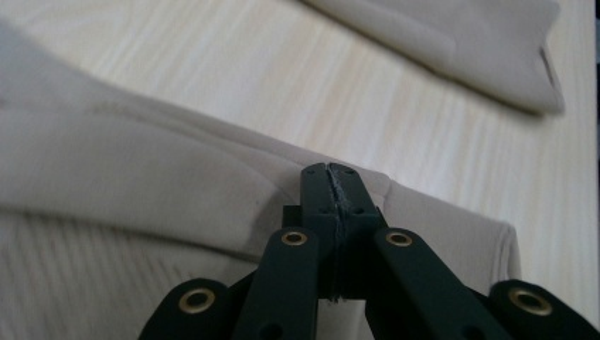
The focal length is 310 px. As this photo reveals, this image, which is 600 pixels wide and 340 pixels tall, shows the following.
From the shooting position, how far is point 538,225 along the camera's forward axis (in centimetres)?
13.3

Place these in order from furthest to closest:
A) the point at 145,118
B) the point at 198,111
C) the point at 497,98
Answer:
the point at 497,98
the point at 198,111
the point at 145,118

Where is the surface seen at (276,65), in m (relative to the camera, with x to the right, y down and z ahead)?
(-0.010, -0.047, 0.140)

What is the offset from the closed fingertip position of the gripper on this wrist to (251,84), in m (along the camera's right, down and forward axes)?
(-0.031, -0.044, 0.021)

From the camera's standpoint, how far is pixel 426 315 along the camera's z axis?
0.049 meters

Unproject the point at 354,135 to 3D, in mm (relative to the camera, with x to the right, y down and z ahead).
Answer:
(24, -15, 133)

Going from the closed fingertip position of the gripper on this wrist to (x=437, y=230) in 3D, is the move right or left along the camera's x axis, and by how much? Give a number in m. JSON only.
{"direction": "right", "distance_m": 0.036}

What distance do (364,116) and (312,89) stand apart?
0.027 meters

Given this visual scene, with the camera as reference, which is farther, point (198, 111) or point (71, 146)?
point (198, 111)

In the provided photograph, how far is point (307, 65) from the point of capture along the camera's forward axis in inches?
5.64

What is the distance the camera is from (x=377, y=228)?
78 millimetres

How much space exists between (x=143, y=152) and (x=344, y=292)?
0.072 metres

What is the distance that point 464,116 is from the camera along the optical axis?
14.9 cm

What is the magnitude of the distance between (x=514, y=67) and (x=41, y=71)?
0.226 metres

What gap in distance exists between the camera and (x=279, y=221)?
94 millimetres

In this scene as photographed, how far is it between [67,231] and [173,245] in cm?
2.9

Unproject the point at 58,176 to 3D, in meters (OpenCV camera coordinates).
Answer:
(-0.068, 0.002, 0.087)

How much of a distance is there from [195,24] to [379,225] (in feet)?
0.403

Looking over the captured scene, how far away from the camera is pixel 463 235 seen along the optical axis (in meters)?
0.105

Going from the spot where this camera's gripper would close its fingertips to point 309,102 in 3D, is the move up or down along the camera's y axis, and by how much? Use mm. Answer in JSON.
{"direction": "up", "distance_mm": 36}

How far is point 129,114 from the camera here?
0.102 metres

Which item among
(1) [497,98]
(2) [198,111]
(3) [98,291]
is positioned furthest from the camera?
(1) [497,98]

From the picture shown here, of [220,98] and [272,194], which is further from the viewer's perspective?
[220,98]

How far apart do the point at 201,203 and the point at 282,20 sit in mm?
105

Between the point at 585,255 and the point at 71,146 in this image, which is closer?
the point at 71,146

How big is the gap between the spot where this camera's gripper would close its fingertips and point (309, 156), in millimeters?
14

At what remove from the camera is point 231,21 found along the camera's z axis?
5.70 inches
